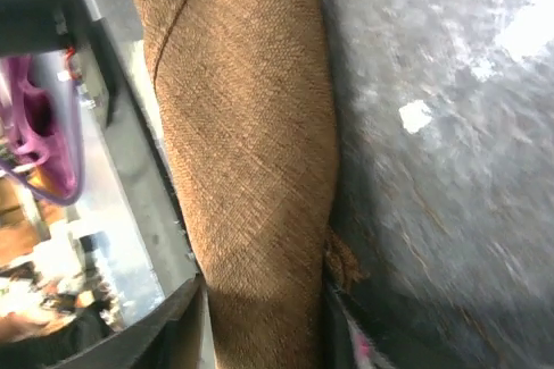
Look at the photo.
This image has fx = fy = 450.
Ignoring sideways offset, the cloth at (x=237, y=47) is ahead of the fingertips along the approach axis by 1.3 in.
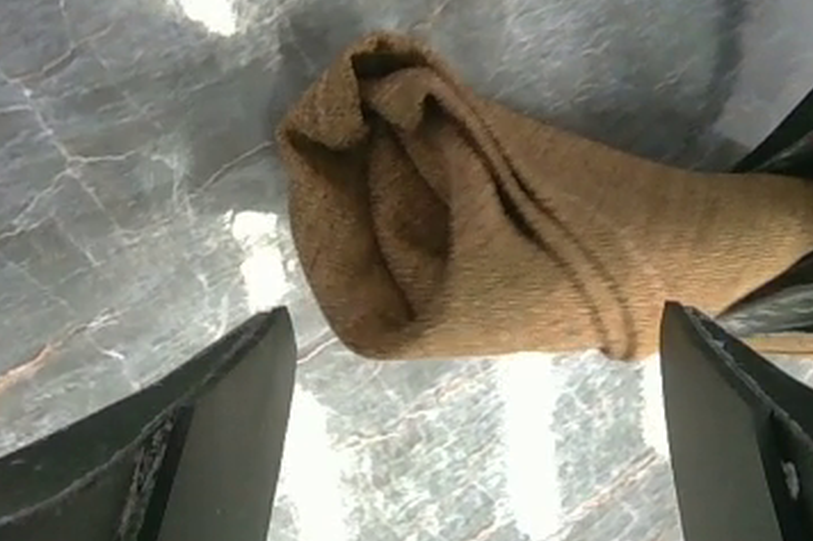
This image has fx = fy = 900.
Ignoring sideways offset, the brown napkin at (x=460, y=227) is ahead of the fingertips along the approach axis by 1.2 in.
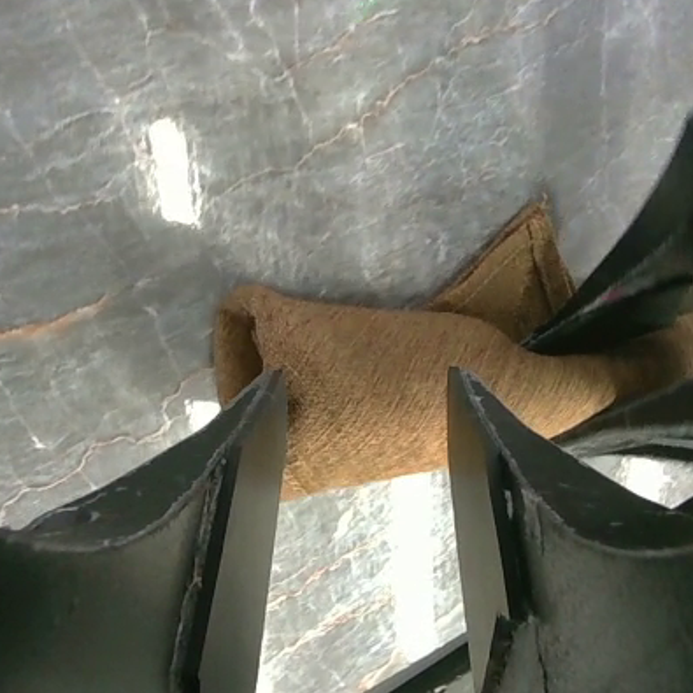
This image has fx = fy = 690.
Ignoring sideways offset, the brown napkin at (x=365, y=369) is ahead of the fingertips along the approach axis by 1.0 in.
